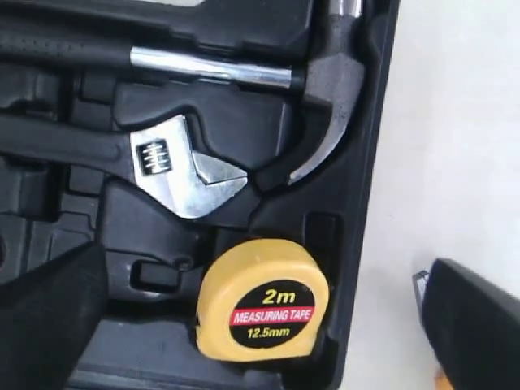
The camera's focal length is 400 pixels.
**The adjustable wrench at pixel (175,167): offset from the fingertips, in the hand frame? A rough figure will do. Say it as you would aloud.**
four centimetres left, one centimetre up and eight centimetres forward

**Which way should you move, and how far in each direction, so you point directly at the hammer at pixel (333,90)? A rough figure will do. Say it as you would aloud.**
four centimetres right and five centimetres up

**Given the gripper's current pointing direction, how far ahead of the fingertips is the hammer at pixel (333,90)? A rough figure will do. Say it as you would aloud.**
ten centimetres

